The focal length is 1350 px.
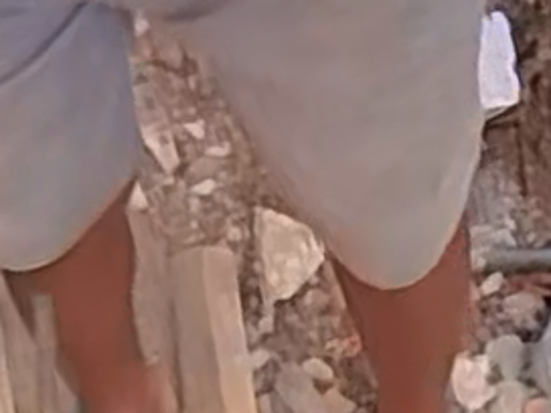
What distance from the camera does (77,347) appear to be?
1.293 m

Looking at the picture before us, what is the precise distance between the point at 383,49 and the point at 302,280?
78.1 centimetres

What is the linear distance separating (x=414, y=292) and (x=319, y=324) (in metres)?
0.430

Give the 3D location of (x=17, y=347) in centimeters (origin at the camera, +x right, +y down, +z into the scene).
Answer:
(-25.4, 13.9, 137.9)

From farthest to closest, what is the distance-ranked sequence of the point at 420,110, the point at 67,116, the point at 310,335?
the point at 310,335 > the point at 67,116 > the point at 420,110

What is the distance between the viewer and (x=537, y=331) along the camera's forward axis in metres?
1.409

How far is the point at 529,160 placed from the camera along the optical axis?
1509 millimetres

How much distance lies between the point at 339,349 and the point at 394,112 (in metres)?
0.717

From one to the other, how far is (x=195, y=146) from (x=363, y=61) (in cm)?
87.5

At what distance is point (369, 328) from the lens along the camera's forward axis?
1.098m

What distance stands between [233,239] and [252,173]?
3.92 inches

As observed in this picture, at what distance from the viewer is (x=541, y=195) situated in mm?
1492

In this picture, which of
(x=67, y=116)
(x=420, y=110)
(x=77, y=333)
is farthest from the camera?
(x=77, y=333)

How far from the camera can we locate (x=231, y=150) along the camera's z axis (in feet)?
5.084

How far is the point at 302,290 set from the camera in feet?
4.785

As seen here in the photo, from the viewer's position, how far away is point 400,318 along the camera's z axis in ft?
3.424

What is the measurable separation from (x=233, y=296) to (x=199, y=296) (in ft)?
0.117

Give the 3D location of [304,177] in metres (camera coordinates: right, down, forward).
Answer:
(0.018, -0.018, 0.816)

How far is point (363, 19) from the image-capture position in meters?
0.663

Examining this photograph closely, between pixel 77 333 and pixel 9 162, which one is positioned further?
pixel 77 333

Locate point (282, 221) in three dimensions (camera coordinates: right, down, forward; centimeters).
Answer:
(0.8, 1.6, 148.1)

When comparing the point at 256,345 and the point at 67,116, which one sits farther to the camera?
the point at 256,345
